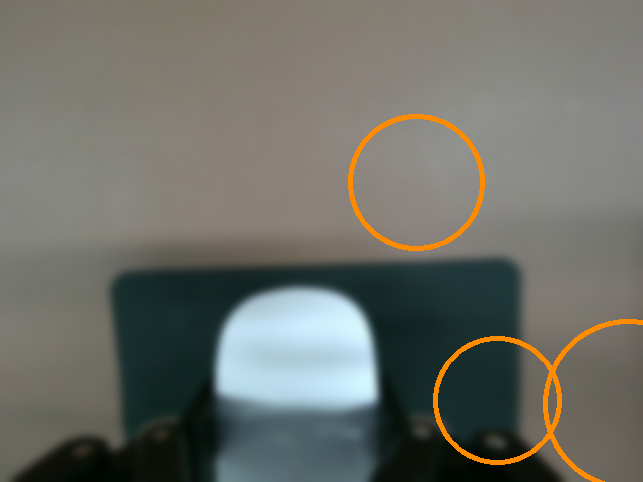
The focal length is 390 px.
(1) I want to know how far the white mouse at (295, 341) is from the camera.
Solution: 148 millimetres.
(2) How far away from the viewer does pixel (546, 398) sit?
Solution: 193 millimetres.
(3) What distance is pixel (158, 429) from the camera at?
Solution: 114 millimetres.
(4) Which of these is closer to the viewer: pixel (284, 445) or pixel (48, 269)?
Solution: Pixel (284, 445).
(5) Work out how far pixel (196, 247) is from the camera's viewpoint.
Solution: 190 millimetres.
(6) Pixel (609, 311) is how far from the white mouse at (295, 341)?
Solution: 154 millimetres.
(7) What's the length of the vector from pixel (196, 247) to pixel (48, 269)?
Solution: 77 millimetres.
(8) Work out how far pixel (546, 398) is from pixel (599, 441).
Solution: 36 millimetres.
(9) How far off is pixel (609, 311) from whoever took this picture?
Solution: 187 millimetres.
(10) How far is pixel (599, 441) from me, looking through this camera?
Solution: 195 millimetres.
